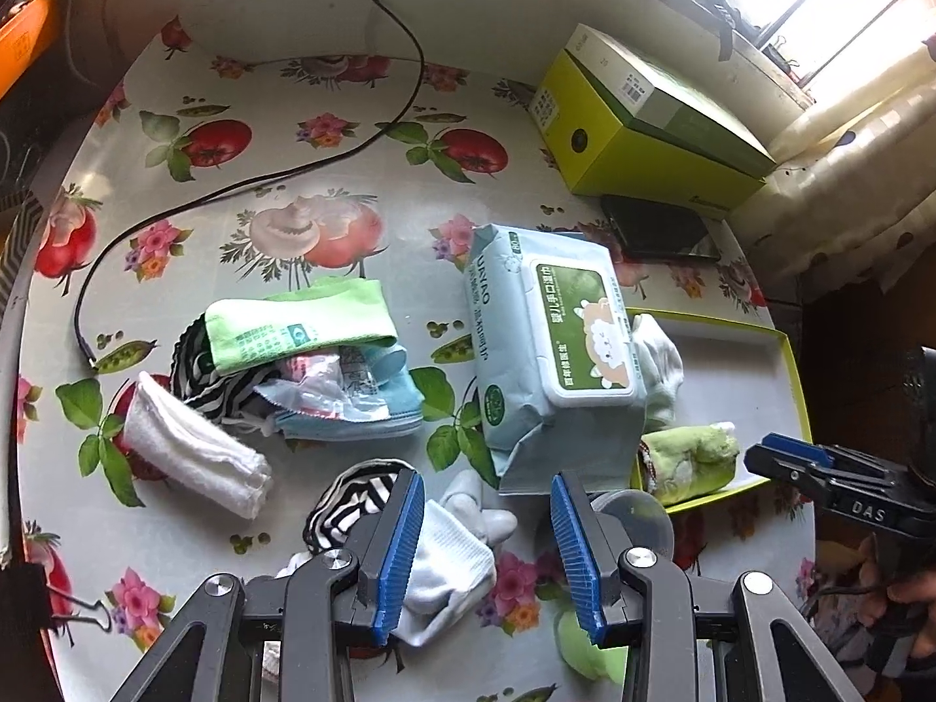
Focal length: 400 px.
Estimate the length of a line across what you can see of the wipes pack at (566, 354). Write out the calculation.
Real span ≈ 9.7 cm
Endpoints: (476, 366), (632, 346)
Span in pixels = √((632 - 476)² + (366 - 346)²) = 157 px
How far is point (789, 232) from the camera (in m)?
0.45
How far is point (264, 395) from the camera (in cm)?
17.7
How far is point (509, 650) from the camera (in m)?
0.22
